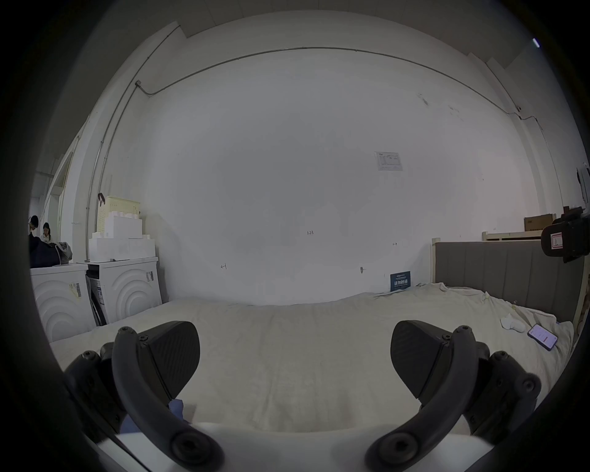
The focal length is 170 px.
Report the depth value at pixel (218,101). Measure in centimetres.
126.4 cm

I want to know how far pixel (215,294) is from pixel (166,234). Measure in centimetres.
68.7 cm

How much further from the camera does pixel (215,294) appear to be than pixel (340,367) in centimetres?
76.6 cm

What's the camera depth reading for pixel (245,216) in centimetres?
119.7 cm

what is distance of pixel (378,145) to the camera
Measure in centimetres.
115.3 cm

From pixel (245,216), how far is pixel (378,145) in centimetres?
115.6 cm

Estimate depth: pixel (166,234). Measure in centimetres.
124.2 cm

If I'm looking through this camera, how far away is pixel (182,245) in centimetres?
122.6 cm

